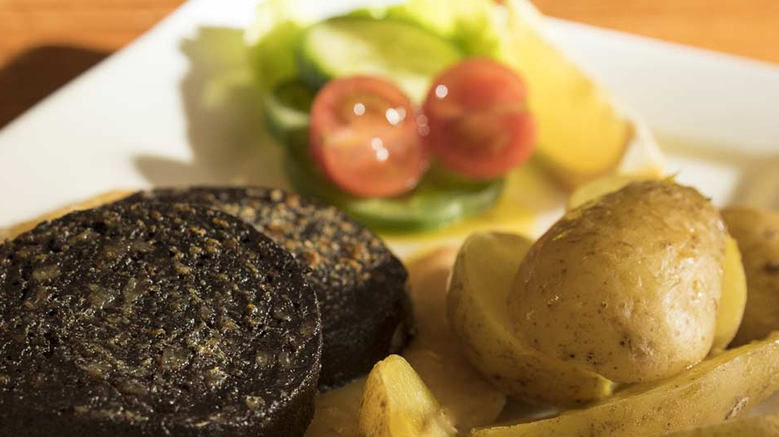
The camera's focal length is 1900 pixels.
Width-wise, the cherry tomato half at pixel 367,135 comes in at 26 mm.
The estimate for the length of the cucumber slice at pixel 398,209 is 49 mm.
The camera is separated from the cherry tomato half at pixel 367,135 by 441 mm.
